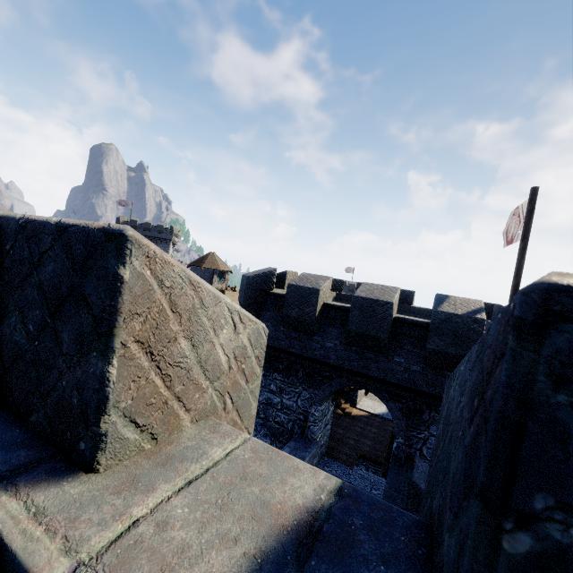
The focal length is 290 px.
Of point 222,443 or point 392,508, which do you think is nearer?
point 392,508

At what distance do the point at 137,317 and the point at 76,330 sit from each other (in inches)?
10.5

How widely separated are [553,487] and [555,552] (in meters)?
0.11

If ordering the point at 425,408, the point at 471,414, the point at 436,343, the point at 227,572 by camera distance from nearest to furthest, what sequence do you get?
the point at 471,414 → the point at 227,572 → the point at 436,343 → the point at 425,408

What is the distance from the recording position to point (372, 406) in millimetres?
18984

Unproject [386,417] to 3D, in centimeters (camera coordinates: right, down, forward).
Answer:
(618, 813, 1775)

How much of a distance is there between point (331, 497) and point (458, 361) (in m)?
8.83

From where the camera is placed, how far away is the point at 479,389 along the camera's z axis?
0.74 metres

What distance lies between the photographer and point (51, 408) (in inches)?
49.4

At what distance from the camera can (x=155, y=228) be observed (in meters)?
60.3

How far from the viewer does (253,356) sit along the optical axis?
2.03 m

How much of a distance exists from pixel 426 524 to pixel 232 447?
0.90 m

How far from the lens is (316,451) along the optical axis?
1106 cm

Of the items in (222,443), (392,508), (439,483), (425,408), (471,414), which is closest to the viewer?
(471,414)

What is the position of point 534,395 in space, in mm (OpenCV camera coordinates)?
(446, 196, 517)

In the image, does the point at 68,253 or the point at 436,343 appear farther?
the point at 436,343

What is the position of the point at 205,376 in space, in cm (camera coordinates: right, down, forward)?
(-45, 50, 160)

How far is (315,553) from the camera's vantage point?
0.96 meters

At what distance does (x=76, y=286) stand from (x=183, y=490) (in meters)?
0.93

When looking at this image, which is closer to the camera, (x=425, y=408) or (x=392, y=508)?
(x=392, y=508)

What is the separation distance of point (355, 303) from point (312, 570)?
9.19 metres

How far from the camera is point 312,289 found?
10516mm

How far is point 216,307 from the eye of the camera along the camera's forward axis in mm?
1589
